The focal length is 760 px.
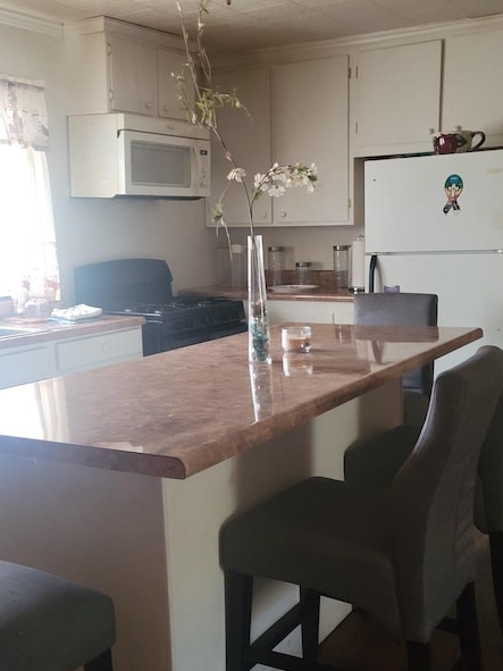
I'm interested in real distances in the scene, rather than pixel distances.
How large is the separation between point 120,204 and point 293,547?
3122mm

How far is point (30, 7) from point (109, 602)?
314cm

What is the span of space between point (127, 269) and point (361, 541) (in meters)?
3.07

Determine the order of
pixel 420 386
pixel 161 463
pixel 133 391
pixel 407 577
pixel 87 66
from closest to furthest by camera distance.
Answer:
1. pixel 161 463
2. pixel 407 577
3. pixel 133 391
4. pixel 420 386
5. pixel 87 66

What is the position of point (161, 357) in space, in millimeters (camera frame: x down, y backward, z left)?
(67, -2353, 276)

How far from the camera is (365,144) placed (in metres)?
4.39

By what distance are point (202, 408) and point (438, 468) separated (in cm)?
51

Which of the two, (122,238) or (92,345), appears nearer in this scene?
(92,345)

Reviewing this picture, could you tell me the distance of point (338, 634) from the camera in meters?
2.37

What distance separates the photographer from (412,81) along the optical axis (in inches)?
165

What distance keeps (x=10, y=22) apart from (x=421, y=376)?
102 inches

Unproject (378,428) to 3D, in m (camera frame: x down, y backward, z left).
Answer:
(0.33, -2.64, -0.44)

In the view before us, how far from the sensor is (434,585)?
1613mm

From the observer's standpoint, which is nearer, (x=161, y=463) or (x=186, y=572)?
(x=161, y=463)

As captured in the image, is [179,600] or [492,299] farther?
[492,299]

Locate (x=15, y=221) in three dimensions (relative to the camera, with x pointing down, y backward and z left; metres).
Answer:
(-0.56, -3.82, 1.17)

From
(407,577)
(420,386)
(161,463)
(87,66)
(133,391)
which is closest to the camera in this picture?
(161,463)

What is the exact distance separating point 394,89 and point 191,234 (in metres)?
1.59

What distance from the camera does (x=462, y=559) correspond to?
1777mm

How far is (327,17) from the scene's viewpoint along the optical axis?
12.8 feet

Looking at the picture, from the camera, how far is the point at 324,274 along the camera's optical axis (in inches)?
193

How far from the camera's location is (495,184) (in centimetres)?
370

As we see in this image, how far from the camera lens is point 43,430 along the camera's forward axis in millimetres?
1493
